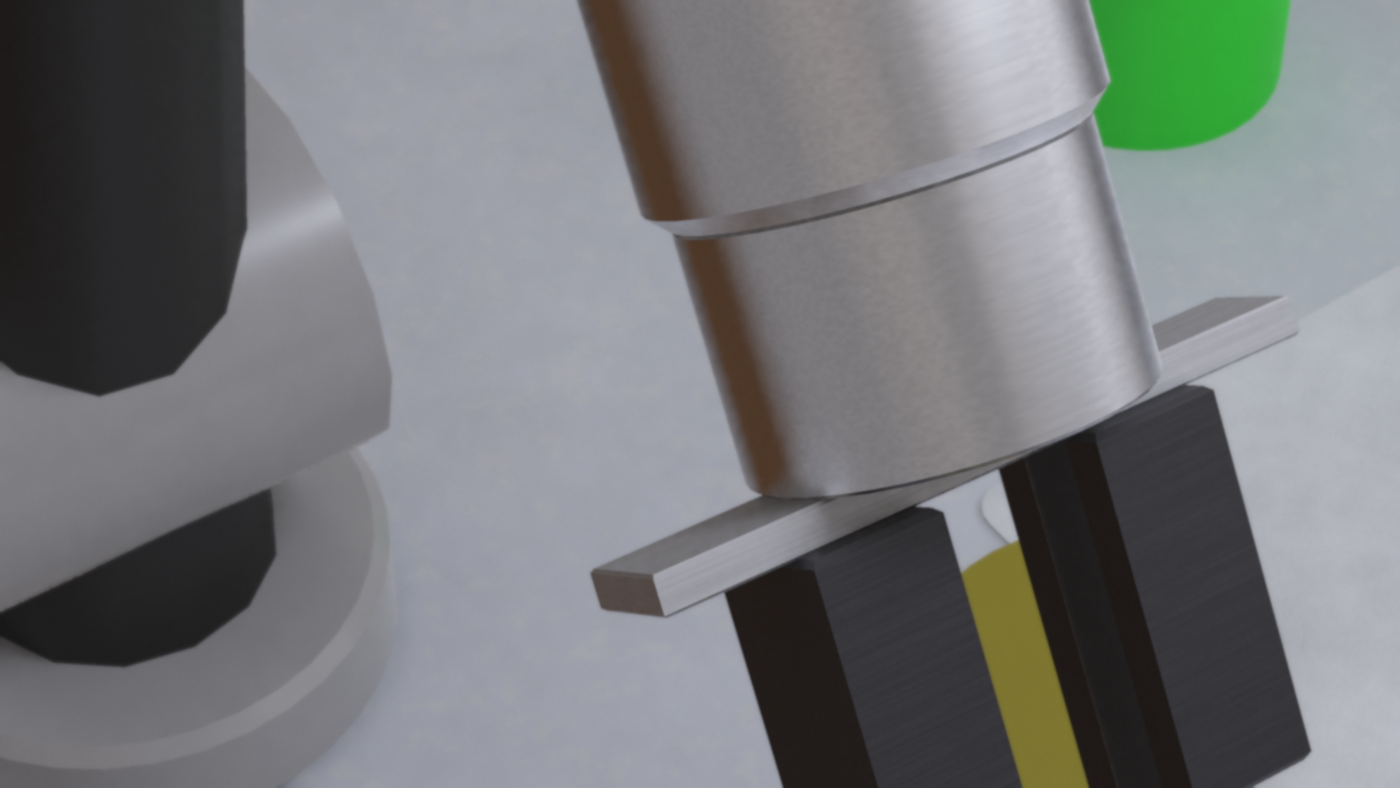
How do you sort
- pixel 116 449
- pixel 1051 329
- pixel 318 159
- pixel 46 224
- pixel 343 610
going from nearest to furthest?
pixel 1051 329
pixel 46 224
pixel 116 449
pixel 343 610
pixel 318 159

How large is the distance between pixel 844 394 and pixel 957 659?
0.134 feet

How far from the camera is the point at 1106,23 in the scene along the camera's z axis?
1.059 metres

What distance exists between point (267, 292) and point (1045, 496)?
380 mm

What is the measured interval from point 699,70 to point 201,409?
0.411 m

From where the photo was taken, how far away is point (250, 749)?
90.9 cm

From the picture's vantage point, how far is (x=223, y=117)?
786 mm

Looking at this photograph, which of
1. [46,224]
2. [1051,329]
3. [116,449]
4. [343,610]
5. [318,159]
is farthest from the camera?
[318,159]

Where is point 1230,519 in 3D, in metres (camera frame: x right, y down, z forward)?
(0.074, 0.018, 0.503)

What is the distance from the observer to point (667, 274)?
41.66 inches

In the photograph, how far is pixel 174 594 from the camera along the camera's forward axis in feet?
2.956

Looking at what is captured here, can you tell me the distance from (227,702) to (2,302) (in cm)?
14.7

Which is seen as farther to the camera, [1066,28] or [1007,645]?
[1007,645]

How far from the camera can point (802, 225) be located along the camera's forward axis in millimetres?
461

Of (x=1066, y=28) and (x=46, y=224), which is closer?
(x=1066, y=28)

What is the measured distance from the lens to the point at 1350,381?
102.3cm

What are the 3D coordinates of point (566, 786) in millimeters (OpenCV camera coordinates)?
(-35, 102, 930)

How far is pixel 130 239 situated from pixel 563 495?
0.235 meters

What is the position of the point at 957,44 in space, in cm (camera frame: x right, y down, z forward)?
(3.3, -4.4, 45.3)

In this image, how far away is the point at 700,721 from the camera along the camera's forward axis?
3.096 ft

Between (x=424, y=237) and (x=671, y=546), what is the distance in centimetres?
60.7

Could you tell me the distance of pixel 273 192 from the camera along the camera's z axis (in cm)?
85.3
